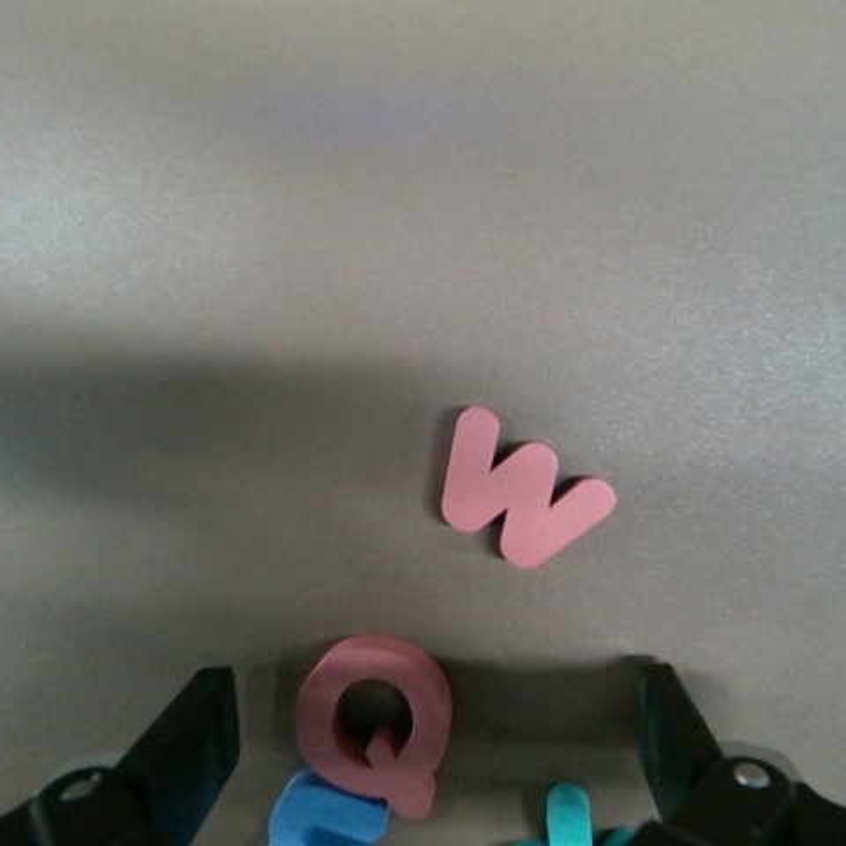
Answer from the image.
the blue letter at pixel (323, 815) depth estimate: 5.7 inches
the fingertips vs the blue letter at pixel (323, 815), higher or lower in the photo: higher
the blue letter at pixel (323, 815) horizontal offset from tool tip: 0.9 inches to the left
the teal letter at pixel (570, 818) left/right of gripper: right
